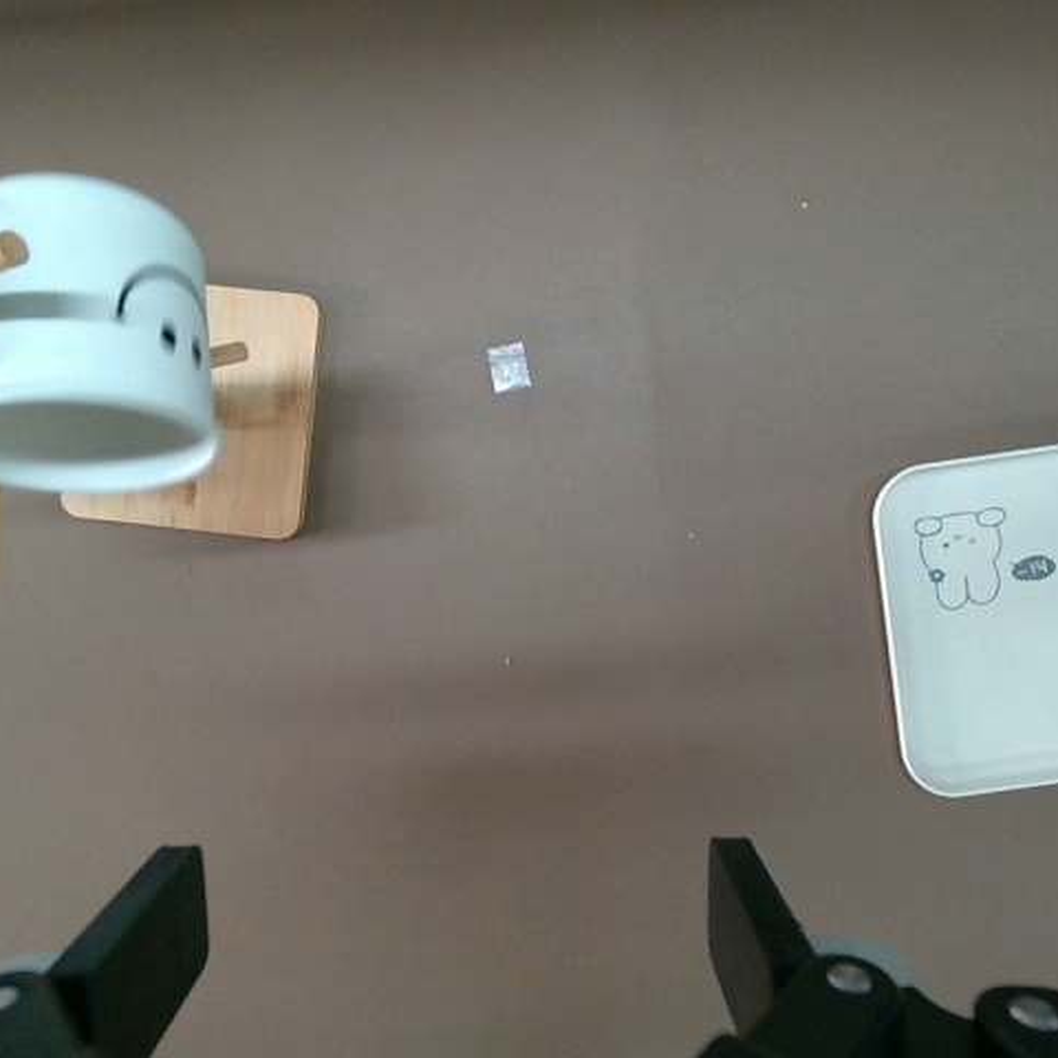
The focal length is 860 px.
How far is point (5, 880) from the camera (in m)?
0.58
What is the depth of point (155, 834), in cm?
57.8
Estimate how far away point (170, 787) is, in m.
0.58
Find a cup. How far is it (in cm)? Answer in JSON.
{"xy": [71, 364], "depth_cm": 24.8}
